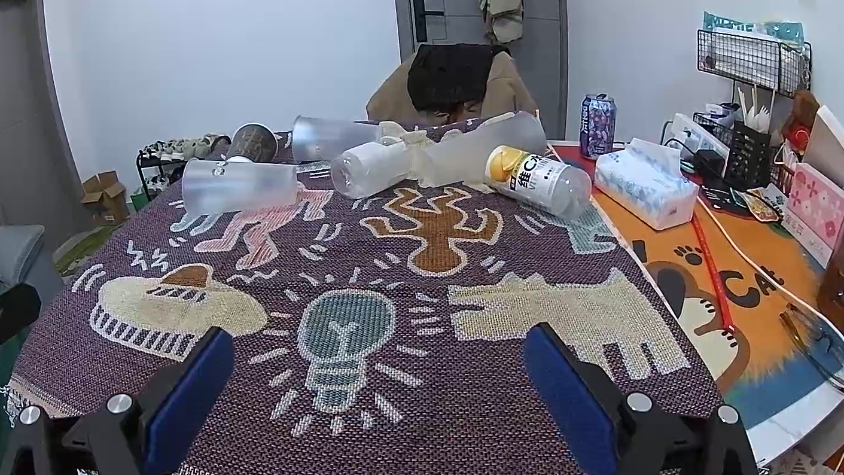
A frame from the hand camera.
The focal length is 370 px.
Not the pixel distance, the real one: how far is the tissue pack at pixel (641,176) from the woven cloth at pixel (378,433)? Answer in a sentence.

The Euclidean distance from the tissue pack at pixel (641,176) to the woven cloth at pixel (378,433) measures 42.5 cm.

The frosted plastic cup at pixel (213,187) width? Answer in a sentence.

Side to side, the width of the frosted plastic cup at pixel (213,187) is about 6.8 cm.

